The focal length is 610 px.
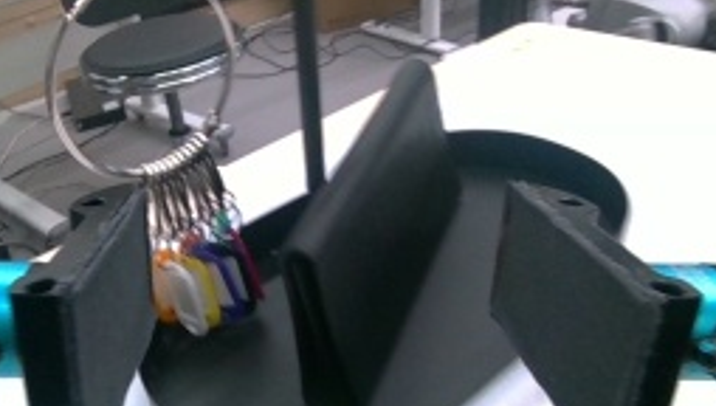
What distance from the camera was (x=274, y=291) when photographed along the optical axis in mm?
352

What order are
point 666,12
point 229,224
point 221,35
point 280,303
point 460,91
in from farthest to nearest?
point 666,12, point 221,35, point 460,91, point 280,303, point 229,224

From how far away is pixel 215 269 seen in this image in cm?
30.7

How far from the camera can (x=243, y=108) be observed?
204.6cm

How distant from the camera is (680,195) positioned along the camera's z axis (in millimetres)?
415

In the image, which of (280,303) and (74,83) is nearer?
(280,303)

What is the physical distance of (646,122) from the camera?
0.497 metres

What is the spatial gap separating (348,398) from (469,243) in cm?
14.5

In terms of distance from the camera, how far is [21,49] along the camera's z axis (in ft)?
5.142

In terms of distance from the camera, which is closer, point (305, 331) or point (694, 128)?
point (305, 331)

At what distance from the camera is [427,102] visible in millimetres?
360

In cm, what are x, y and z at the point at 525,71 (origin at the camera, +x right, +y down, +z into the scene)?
(15.0, -12.0, 59.2)

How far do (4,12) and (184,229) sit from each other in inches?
62.21

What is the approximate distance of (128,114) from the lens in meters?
2.087

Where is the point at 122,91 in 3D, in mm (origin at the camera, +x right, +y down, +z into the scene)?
(-419, -199, 1047)

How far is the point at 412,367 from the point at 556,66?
39.2cm

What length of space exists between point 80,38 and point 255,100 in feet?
2.028

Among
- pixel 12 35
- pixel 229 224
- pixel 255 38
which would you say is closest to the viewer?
pixel 229 224

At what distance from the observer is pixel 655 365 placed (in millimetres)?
77

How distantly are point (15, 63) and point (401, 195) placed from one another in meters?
1.617

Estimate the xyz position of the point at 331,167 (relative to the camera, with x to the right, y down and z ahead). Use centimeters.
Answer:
(-2.3, -2.7, 47.8)

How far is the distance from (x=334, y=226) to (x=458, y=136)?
0.209 meters

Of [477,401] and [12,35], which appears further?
[12,35]
